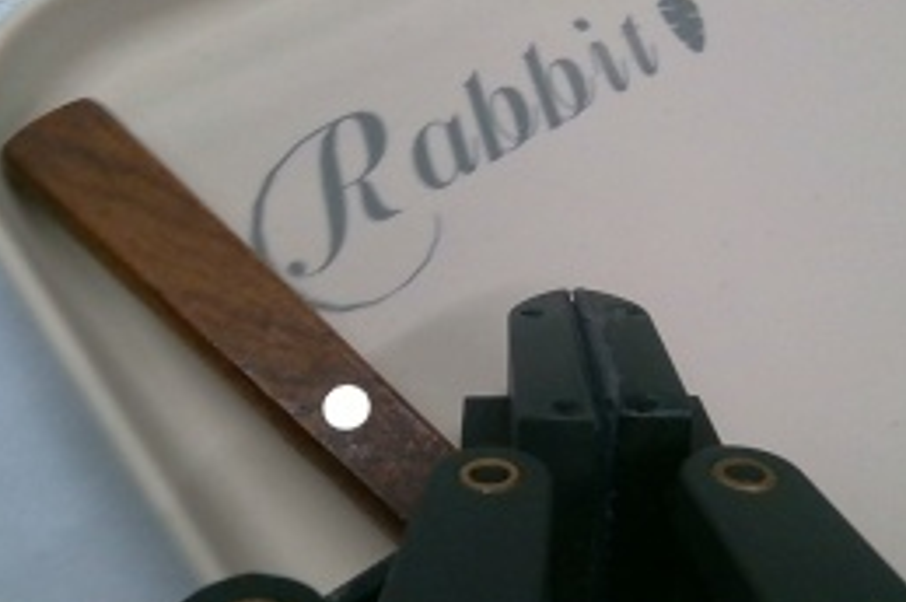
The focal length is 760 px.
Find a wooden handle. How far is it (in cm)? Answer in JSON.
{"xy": [78, 162], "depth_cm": 10.4}
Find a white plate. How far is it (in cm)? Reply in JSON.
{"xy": [897, 190], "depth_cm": 14.2}
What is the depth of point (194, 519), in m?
0.100
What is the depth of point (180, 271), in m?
0.104
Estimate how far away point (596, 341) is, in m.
0.090
